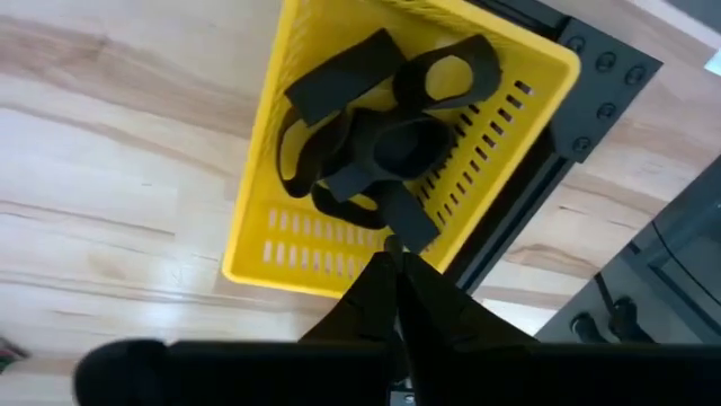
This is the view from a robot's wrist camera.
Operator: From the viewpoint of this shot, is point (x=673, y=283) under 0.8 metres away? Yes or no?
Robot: no
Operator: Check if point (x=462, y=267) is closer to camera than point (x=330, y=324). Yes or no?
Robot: no
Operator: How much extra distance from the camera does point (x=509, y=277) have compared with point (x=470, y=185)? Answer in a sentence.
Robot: Depth difference is 0.117 metres.
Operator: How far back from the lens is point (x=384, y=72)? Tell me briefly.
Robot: Close to 0.162 metres.
